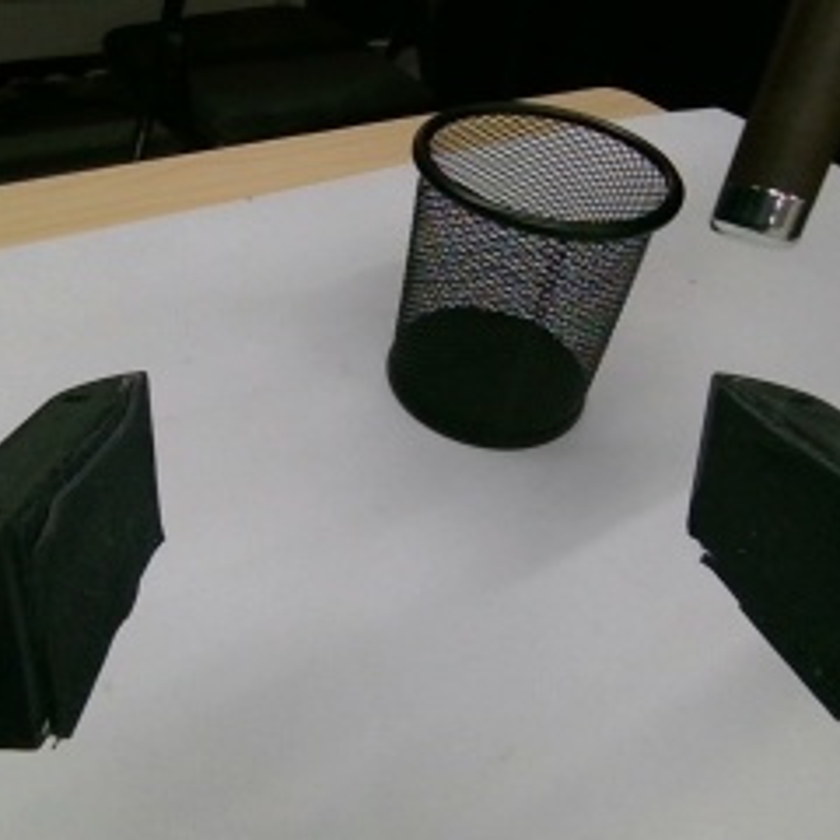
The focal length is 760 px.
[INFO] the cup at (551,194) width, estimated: 7 centimetres
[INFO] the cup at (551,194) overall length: 13 centimetres
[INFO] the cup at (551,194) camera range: 30 centimetres
